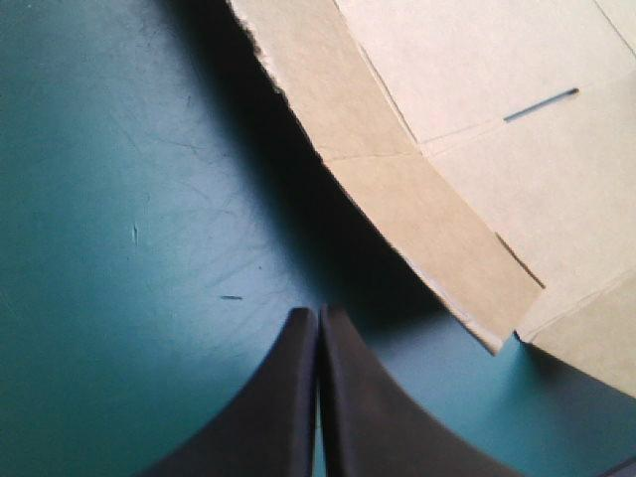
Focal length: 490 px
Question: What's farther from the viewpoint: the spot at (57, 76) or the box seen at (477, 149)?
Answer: I'd go with the box seen at (477, 149).

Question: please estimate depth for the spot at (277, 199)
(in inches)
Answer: Depth: 9.3 inches.

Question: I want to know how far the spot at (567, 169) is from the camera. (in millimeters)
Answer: 280 millimeters from the camera.

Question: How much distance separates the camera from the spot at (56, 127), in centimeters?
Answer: The depth is 22.1 centimeters.

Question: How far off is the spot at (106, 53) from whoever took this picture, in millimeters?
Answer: Around 238 millimeters.

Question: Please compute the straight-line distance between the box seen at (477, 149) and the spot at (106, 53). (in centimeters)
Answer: About 19.6 centimeters, straight-line.

